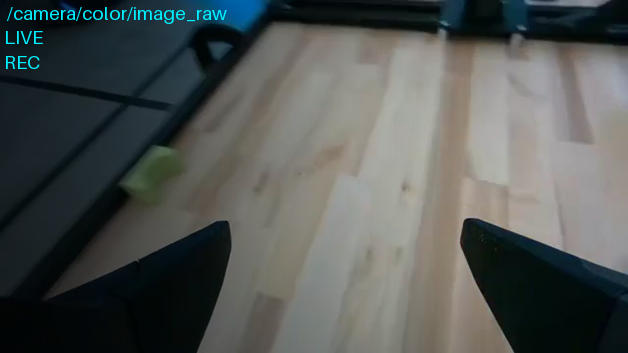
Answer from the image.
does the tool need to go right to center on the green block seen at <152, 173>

nope

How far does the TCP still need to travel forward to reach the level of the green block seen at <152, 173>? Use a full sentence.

The axial distance from the jaws to the green block seen at <152, 173> is 24.7 cm.

